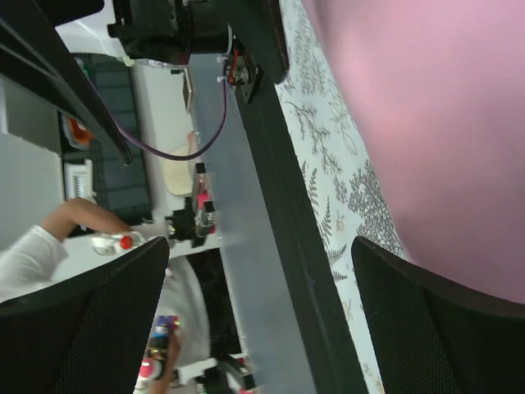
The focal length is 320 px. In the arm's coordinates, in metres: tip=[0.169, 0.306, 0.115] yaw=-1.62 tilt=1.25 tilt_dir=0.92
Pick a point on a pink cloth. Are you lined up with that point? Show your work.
Pink cloth: at (429, 73)
Spot straight below the gripper: (417, 215)
Gap right in the image ≈ -0.002 m
Gap up in the image ≈ 0.076 m
Image right, in the arm's axes = (cos(yaw), sin(yaw)) = (cos(-1.62), sin(-1.62)) = (-0.049, -0.999)
Image up, in the arm's axes = (-sin(yaw), cos(yaw)) = (0.999, -0.049)
Move = gap right × image right + gap up × image up = -0.002 × (-0.049, -0.999) + 0.076 × (0.999, -0.049) = (0.076, -0.002) m
New position = tip + move = (0.169, 0.306) + (0.076, -0.002) = (0.245, 0.304) m
Length of the move = √(0.076² + (-0.002)²) = 0.076 m
Lined up (within 0.02 m)? 0.076 ≥ 0.02, so no
